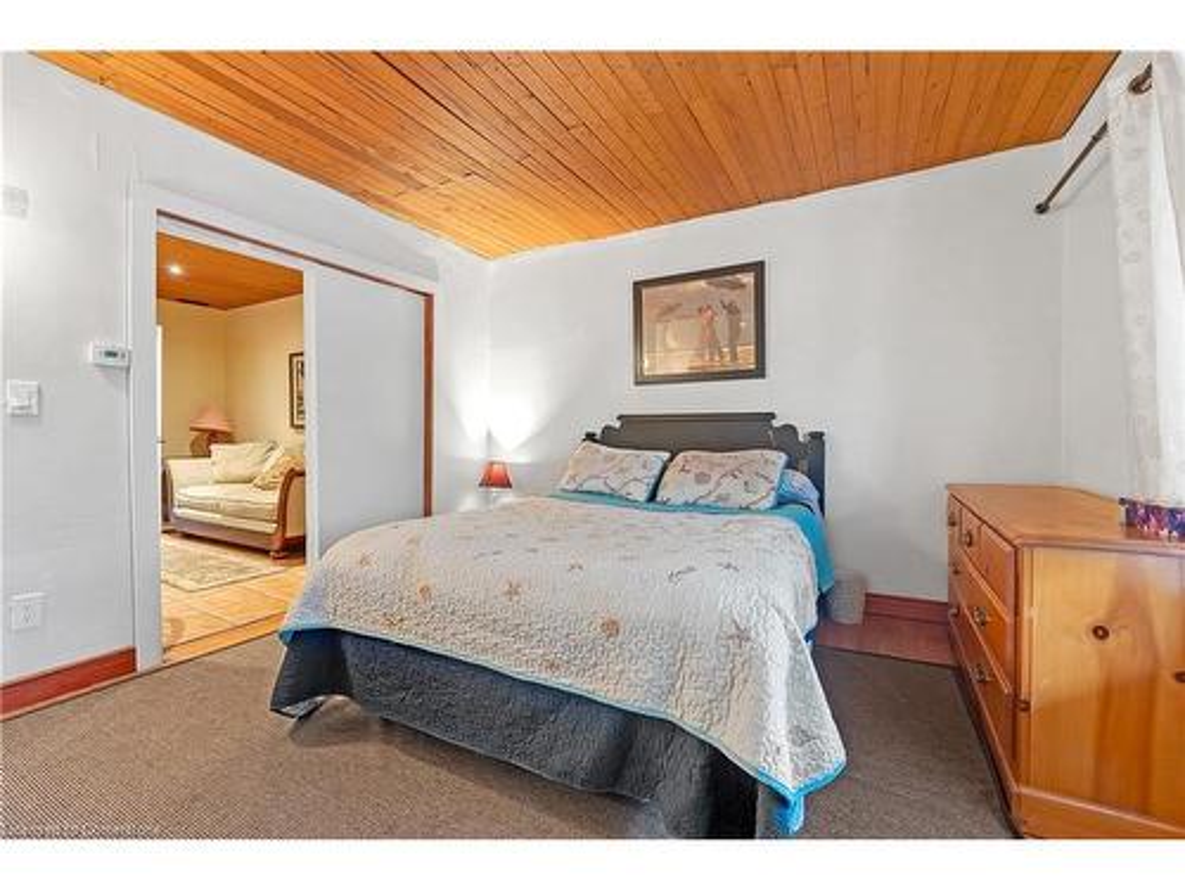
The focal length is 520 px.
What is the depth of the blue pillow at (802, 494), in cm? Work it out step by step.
Opposite edges: (784, 469), (821, 513)
True size ≈ 29.8 cm
Apparent size = √((821 - 784)² + (513 - 469)²) = 57 px
Depth = focal length × true size / apparent size = 520 × 29.8 / 57 = 271.9 cm
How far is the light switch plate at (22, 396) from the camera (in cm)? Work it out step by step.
Opposite edges: (22, 380), (22, 417)
True size ≈ 13.2 cm
Apparent size = 417 - 380 = 37 px
Depth = focal length × true size / apparent size = 520 × 13.2 / 37 = 185.5 cm
